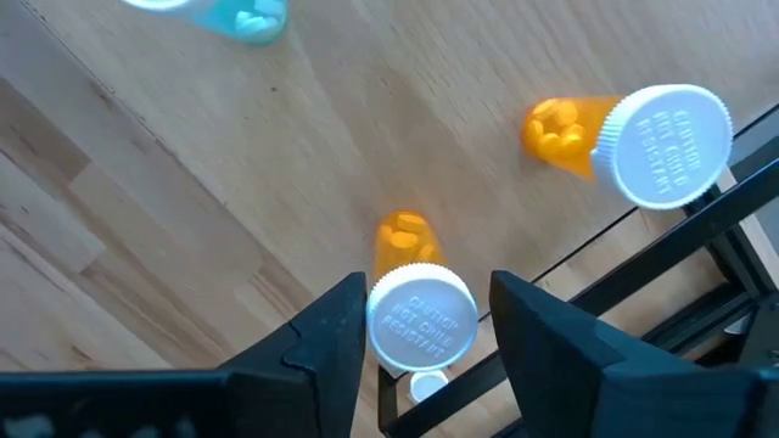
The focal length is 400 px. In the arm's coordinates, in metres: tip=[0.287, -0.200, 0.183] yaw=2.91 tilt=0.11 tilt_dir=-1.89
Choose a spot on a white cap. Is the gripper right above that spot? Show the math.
White cap: at (416, 305)
Spot straight below the gripper: (435, 286)
Gap right in the image ≈ -0.006 m
Gap up in the image ≈ 0.005 m (as if seen from straight overhead; perspective puts the point's pixel below the landing spot)
Image right, in the arm's axes = (cos(yaw), sin(yaw)) = (cos(2.91), sin(2.91)) = (-0.973, 0.230)
Image up, in the arm's axes = (-sin(yaw), cos(yaw)) = (-0.230, -0.973)
Move = gap right × image right + gap up × image up = -0.006 × (-0.973, 0.230) + 0.005 × (-0.230, -0.973) = (0.005, -0.006) m
New position = tip + move = (0.287, -0.200) + (0.005, -0.006) = (0.292, -0.206) m
Length of the move = √(0.005² + (-0.006)²) = 0.008 m
Lined up (within 0.02 m)? 0.008 < 0.02, so yes
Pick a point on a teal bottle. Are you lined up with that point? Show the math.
Teal bottle: at (250, 18)
Spot straight below the gripper: (435, 286)
Gap right in the image ≈ -0.055 m
Gap up in the image ≈ 0.074 m
Image right, in the arm's axes = (cos(yaw), sin(yaw)) = (cos(2.91), sin(2.91)) = (-0.973, 0.230)
Image up, in the arm's axes = (-sin(yaw), cos(yaw)) = (-0.230, -0.973)
Move = gap right × image right + gap up × image up = -0.055 × (-0.973, 0.230) + 0.074 × (-0.230, -0.973) = (0.036, -0.085) m
New position = tip + move = (0.287, -0.200) + (0.036, -0.085) = (0.323, -0.285) m
Length of the move = √(0.036² + (-0.085)²) = 0.092 m
Lined up (within 0.02 m)? 0.092 ≥ 0.02, so no
